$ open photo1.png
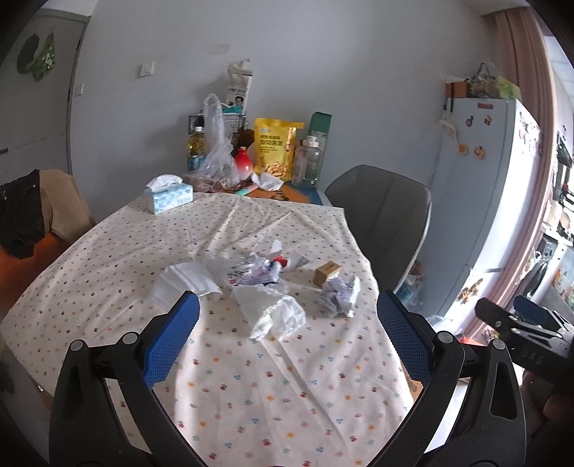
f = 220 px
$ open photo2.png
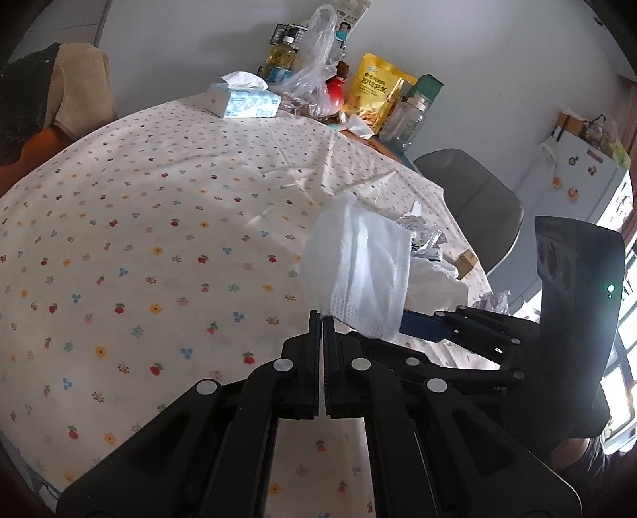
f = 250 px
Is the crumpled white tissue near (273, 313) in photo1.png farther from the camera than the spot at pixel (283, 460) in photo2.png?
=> Yep
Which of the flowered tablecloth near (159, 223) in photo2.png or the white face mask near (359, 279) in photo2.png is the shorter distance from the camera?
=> white face mask
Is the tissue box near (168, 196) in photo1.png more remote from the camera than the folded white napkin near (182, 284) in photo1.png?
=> Yep
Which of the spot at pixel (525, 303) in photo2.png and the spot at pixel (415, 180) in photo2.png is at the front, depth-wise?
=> spot at pixel (415, 180) in photo2.png
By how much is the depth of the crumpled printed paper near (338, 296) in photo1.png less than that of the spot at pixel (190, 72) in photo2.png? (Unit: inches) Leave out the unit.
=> 20.1
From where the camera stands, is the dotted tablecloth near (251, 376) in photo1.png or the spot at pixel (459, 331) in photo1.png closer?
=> dotted tablecloth near (251, 376) in photo1.png
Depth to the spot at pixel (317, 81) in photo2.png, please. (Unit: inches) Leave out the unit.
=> 22.6
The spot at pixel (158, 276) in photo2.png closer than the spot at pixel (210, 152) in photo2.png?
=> Yep
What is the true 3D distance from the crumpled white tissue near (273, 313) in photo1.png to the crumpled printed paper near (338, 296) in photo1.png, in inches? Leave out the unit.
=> 3.6
